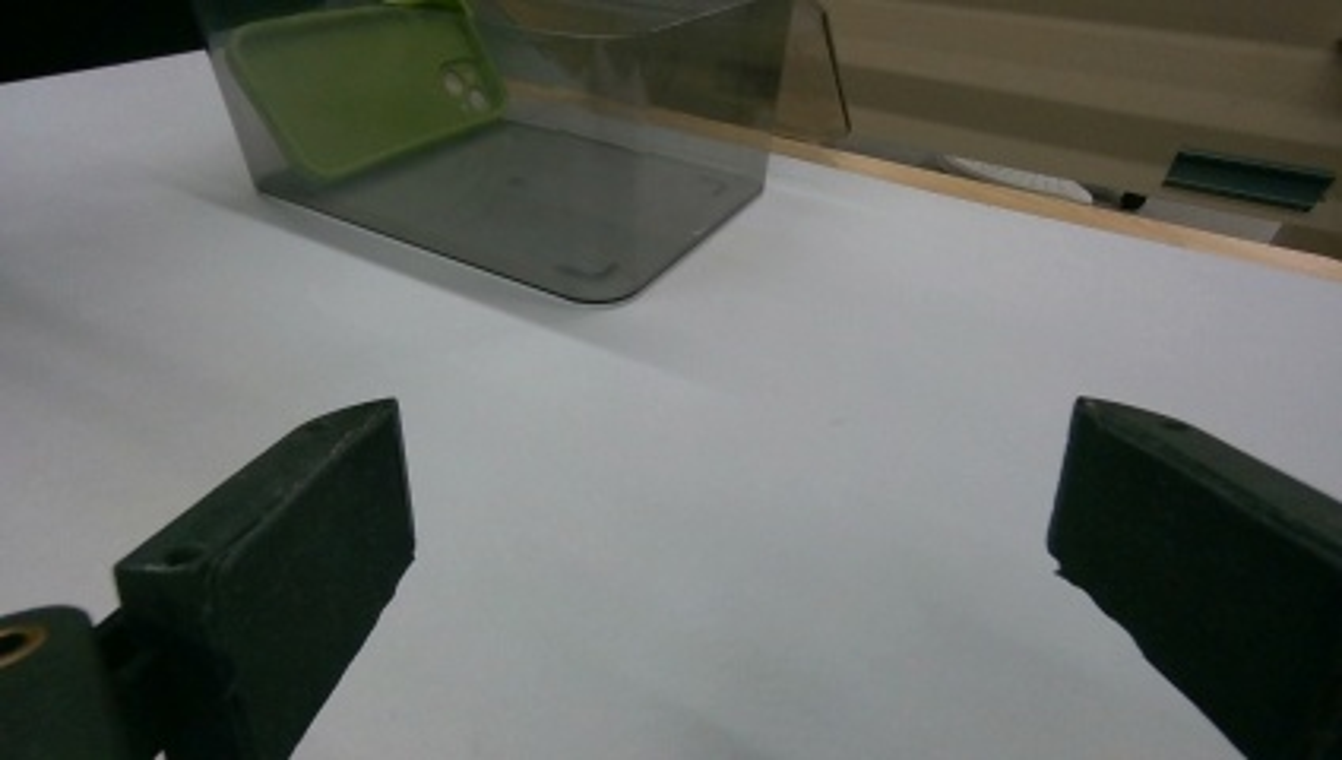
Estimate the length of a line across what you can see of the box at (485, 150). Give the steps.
Actual span: about 25.0 cm
Edges: (245, 150), (767, 150)
Span in pixels = 767 - 245 = 522 px
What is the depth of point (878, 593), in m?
0.171
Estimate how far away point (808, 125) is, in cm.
43.7
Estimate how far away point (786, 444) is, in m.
0.213
